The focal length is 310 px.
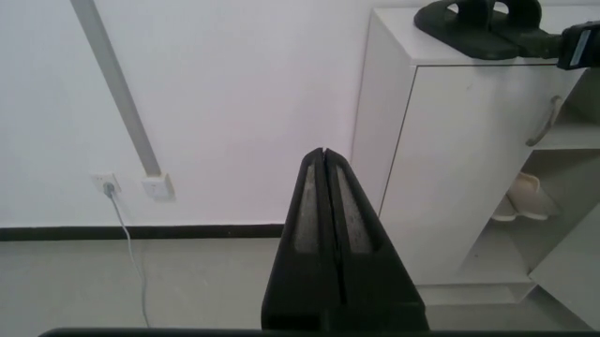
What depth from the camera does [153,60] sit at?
54.5cm

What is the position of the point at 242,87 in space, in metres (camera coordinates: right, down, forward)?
(-0.107, -0.161, 0.586)

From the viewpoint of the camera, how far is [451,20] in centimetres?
38.8

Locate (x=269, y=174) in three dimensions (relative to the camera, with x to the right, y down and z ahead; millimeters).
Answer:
(-68, 7, 729)

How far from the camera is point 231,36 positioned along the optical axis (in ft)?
1.73

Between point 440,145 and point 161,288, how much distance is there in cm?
73.4

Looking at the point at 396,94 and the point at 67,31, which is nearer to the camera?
the point at 396,94

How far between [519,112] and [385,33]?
0.20 m

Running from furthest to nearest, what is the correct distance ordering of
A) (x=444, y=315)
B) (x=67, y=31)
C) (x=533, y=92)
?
(x=444, y=315) → (x=67, y=31) → (x=533, y=92)

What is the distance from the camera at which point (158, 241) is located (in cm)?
85.8

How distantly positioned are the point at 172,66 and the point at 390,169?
1.389 ft

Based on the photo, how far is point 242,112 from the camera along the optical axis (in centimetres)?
61.9

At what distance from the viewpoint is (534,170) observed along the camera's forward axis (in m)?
0.68

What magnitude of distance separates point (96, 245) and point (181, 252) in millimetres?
243

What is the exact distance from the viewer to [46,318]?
72.6 cm

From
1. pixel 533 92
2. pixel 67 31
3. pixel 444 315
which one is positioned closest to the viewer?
pixel 533 92

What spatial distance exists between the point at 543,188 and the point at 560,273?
0.18 metres

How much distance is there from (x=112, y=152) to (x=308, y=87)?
453 mm

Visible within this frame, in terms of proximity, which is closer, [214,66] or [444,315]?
[214,66]

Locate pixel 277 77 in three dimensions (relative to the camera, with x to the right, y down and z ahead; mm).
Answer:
(-38, -178, 576)

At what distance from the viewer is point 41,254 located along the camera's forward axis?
82.8 centimetres

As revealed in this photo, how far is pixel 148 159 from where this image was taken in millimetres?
672

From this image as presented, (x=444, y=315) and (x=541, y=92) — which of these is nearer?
(x=541, y=92)
